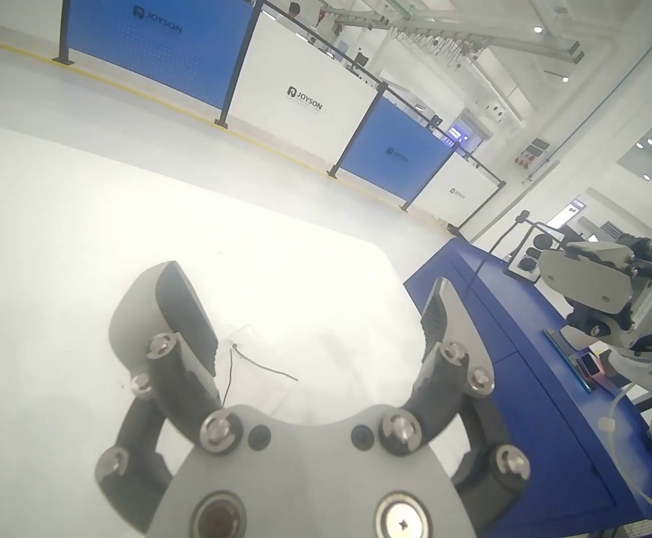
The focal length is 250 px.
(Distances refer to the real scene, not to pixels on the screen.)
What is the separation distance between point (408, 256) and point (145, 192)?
8.912 ft

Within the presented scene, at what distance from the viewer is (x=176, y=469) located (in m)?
0.204

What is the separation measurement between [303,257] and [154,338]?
0.445 metres

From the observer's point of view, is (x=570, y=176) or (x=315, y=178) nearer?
(x=315, y=178)

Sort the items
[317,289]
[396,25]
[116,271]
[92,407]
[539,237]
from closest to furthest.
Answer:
[92,407], [539,237], [116,271], [317,289], [396,25]

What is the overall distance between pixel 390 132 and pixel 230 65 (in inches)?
77.44

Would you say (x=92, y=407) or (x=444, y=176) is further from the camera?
(x=444, y=176)

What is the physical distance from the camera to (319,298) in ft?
1.503

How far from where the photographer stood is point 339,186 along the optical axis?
3.232 meters

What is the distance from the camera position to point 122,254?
31.7 centimetres

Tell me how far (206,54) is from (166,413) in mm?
3170

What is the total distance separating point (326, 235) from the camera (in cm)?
63.5

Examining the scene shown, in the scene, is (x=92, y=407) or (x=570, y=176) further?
(x=570, y=176)

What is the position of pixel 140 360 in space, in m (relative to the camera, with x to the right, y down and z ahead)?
(-0.056, 0.029, 0.074)

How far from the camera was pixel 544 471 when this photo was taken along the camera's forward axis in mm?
389

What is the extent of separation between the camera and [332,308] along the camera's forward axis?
1.501 ft

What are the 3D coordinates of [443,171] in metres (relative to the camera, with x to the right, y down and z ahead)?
(1.927, -1.479, 3.633)

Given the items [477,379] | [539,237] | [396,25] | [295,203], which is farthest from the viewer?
[396,25]

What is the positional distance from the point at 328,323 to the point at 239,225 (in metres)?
0.259

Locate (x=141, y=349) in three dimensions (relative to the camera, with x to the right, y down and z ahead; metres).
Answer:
(-0.056, 0.026, 0.076)

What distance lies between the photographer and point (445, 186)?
3.832m

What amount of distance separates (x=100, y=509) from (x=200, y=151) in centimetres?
242.2

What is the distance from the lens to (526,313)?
0.592 metres
